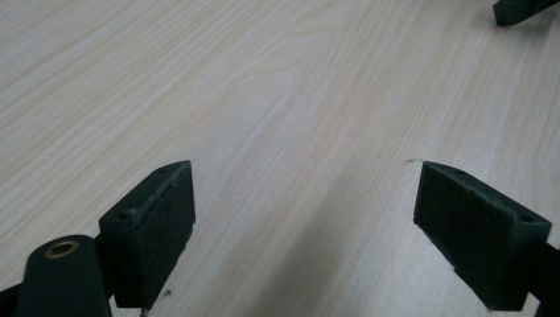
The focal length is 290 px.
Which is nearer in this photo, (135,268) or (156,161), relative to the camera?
(135,268)

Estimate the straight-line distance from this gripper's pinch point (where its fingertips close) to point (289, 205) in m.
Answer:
0.037

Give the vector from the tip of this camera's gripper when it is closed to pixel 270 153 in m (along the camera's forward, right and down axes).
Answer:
(0.045, -0.015, -0.010)

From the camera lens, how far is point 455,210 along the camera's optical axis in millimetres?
80

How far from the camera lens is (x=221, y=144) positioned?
0.524 feet

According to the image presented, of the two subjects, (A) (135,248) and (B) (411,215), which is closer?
(A) (135,248)

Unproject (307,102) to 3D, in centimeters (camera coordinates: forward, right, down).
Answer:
(17.5, 1.6, -3.4)

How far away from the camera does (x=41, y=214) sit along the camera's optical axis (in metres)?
0.139

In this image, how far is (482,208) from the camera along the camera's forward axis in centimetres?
7.1

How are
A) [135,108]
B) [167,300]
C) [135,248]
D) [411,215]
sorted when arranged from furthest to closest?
[135,108] → [411,215] → [167,300] → [135,248]

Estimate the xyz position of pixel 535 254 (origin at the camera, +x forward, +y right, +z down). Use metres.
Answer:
(0.064, 0.057, 0.022)

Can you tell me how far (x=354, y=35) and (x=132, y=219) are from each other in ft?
0.630

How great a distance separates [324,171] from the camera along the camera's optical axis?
0.155m

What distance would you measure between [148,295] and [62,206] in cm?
10.5

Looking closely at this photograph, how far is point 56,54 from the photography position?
0.184 metres

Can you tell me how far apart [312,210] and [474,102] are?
0.422 ft

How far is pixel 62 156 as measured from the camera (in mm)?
153

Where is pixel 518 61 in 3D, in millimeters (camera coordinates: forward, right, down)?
(197, 165, -68)

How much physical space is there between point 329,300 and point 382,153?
0.082m

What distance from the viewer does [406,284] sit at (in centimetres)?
13.2

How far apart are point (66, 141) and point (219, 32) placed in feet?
0.383

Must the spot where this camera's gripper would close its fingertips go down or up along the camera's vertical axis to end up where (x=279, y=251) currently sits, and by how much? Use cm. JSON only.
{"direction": "down", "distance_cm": 3.7}

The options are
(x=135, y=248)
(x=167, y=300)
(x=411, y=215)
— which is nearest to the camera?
(x=135, y=248)

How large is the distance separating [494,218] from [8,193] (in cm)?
20.2

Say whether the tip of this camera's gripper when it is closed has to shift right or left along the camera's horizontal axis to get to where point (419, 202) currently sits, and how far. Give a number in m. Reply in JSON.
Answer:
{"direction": "right", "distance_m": 0.037}

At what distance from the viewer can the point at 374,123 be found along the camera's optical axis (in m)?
0.170

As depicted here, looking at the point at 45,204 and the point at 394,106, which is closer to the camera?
the point at 45,204
